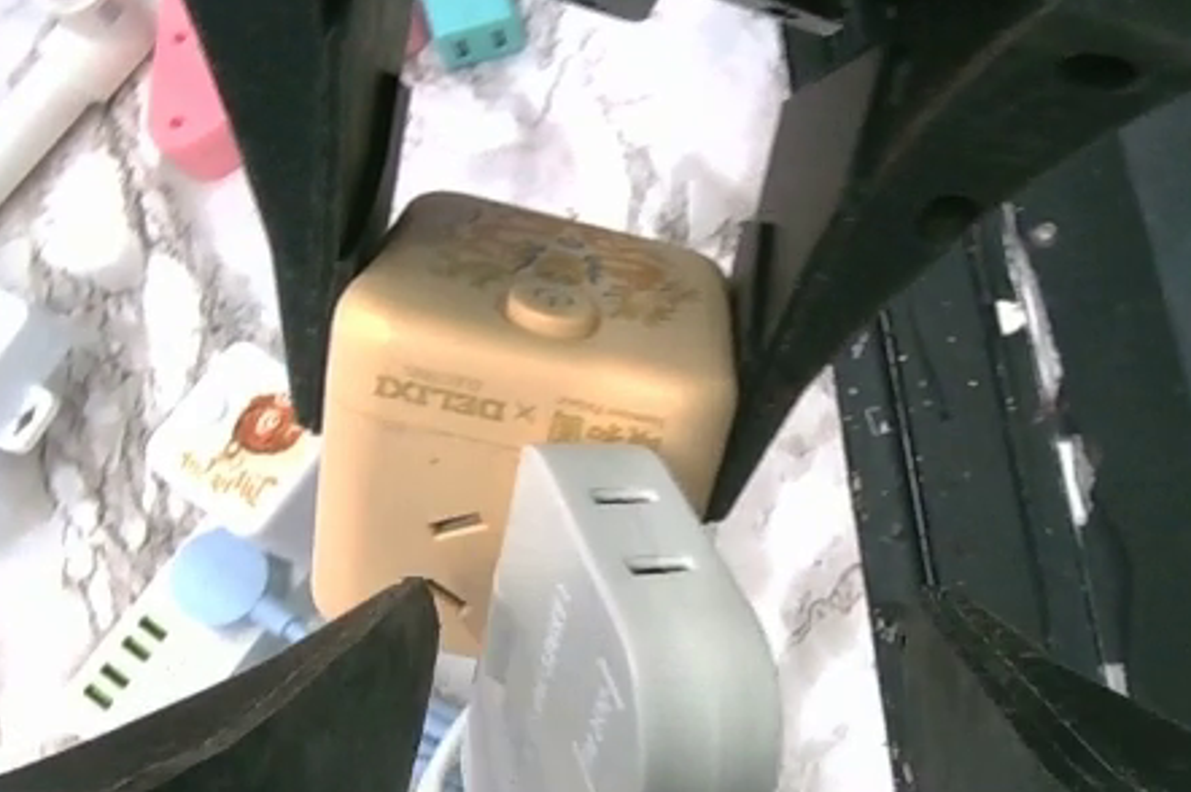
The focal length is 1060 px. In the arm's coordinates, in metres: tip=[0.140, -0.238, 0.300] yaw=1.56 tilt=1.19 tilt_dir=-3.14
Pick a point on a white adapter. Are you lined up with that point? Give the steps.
White adapter: pixel (621, 761)
Where the gripper would land if it went straight down: (676, 617)
Gap right in the picture ≈ -0.003 m
Gap up in the picture ≈ -0.022 m
Picture right, in the arm's axes = (cos(yaw), sin(yaw)) = (cos(1.56), sin(1.56)) = (0.011, 1.000)
Picture up, in the arm's axes = (-sin(yaw), cos(yaw)) = (-1.000, 0.011)
Move = gap right × picture right + gap up × picture up = -0.003 × (0.011, 1.000) + (-0.022) × (-1.000, 0.011) = (0.022, -0.003) m
Goal = tip + move = (0.140, -0.238) + (0.022, -0.003) = (0.162, -0.241) m
Distance to move = √(0.022² + (-0.003)²) = 0.022 m
Lined up (within 0.02 m)? 0.022 ≥ 0.02, so no
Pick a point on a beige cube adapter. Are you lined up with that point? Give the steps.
Beige cube adapter: pixel (502, 330)
Where the gripper would land if it went straight down: (676, 617)
Gap right in the picture ≈ -0.023 m
Gap up in the picture ≈ 0.036 m
Picture right, in the arm's axes = (cos(yaw), sin(yaw)) = (cos(1.56), sin(1.56)) = (0.011, 1.000)
Picture up, in the arm's axes = (-sin(yaw), cos(yaw)) = (-1.000, 0.011)
Move = gap right × picture right + gap up × picture up = -0.023 × (0.011, 1.000) + 0.036 × (-1.000, 0.011) = (-0.036, -0.023) m
Goal = tip + move = (0.140, -0.238) + (-0.036, -0.023) = (0.104, -0.261) m
Distance to move = √((-0.036)² + (-0.023)²) = 0.043 m
Lined up (within 0.02 m)? 0.043 ≥ 0.02, so no
